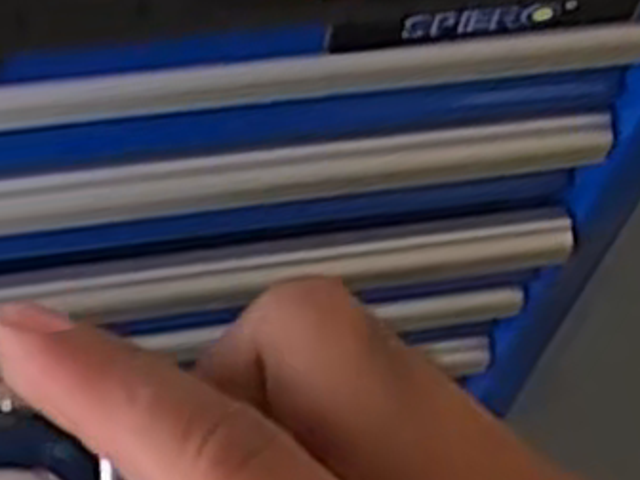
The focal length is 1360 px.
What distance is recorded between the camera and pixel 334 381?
0.650 feet

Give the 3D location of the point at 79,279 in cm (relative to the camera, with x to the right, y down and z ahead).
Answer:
(-13.8, 2.2, 77.4)

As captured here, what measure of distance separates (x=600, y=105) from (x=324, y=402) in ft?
1.64

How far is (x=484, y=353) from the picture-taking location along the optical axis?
0.87 m

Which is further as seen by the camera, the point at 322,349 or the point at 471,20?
the point at 471,20

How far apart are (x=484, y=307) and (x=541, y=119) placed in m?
0.15

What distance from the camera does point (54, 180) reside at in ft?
2.34

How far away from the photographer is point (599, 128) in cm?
67.5

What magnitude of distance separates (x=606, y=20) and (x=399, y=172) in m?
0.19

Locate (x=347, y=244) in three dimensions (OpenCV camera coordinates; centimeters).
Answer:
(1.6, 0.3, 78.5)

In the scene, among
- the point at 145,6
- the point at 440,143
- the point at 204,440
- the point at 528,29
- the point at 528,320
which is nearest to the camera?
the point at 204,440

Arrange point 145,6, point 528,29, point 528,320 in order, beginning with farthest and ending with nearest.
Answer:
point 528,320 > point 528,29 > point 145,6

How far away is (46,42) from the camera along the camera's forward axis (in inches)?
19.63

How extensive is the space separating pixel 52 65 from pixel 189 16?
0.06 metres

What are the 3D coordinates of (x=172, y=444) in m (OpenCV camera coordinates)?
(-0.020, 0.028, 0.185)

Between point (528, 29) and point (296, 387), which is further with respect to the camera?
point (528, 29)

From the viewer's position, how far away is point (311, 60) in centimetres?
54.8

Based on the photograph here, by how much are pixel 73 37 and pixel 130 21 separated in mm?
22

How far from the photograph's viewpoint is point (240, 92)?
553 millimetres

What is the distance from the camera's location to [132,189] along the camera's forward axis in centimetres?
73.1

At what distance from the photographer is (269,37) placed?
1.750 feet

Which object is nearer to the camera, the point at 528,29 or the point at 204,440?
the point at 204,440

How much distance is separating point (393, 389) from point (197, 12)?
1.098 ft
